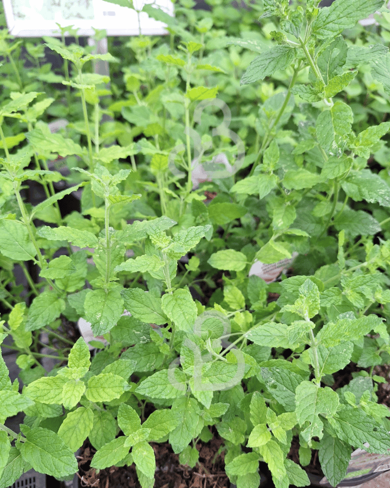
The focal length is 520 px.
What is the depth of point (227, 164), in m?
0.560
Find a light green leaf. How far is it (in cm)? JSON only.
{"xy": [69, 236], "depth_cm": 35.7}
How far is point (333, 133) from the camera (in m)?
0.375
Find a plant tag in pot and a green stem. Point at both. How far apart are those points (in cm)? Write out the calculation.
Plant tag in pot: pixel (271, 269), depth: about 50.4 cm
Green stem: pixel (276, 119), depth: about 45.3 cm
Offset across the image: about 13.3 cm
Depth offset = 50.4 - 45.3 = 5.1 cm
Distance = sqrt(offset across the image^2 + depth offset^2) = sqrt(13.3^2 + 5.1^2) = 14.2 cm
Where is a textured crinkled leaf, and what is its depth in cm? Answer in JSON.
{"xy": [347, 329], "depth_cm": 33.7}
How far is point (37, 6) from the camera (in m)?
0.533
